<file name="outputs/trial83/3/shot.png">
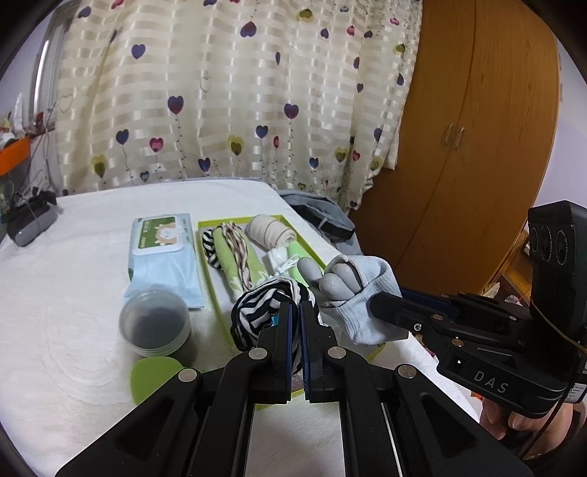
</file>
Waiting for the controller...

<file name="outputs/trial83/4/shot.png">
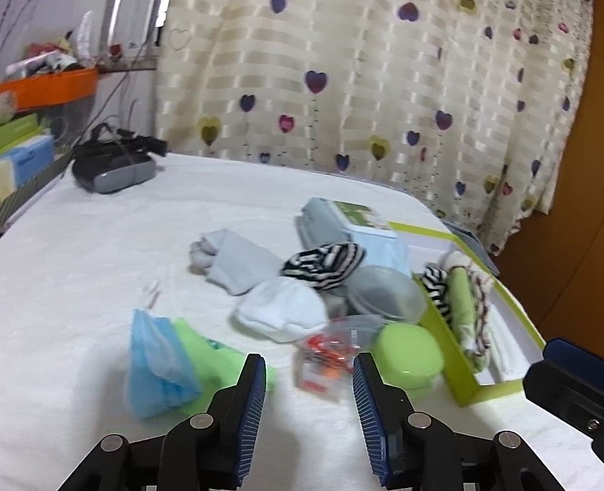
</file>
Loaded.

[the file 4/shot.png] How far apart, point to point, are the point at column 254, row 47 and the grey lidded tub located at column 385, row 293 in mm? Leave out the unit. 654
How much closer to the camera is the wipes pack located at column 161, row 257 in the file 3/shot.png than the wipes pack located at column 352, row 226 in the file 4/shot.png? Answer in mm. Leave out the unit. 94
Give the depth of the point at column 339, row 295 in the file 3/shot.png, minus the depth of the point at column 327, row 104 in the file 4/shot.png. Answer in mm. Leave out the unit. -605
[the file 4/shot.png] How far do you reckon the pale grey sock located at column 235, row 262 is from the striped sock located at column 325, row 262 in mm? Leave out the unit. 81
